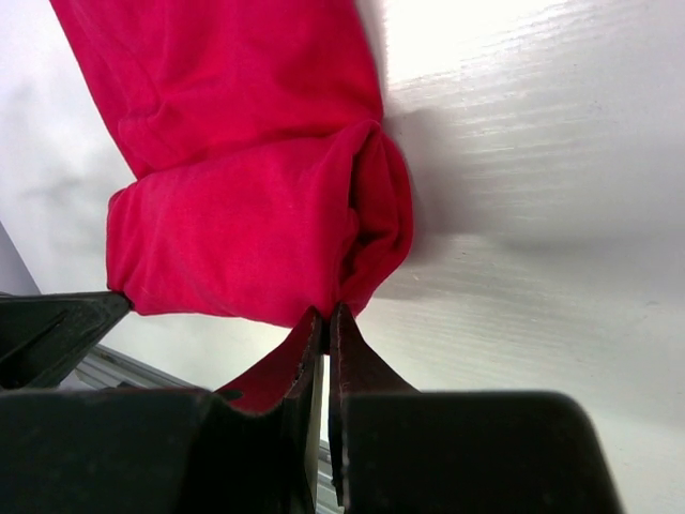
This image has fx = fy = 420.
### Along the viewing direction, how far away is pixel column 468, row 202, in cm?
16.0 cm

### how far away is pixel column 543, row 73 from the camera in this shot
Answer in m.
0.128 m

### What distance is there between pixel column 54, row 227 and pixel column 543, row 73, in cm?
49.0 cm

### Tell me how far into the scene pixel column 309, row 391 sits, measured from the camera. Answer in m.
0.083 m

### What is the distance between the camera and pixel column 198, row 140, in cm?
21.3 cm

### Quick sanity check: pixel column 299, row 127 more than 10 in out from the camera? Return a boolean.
false

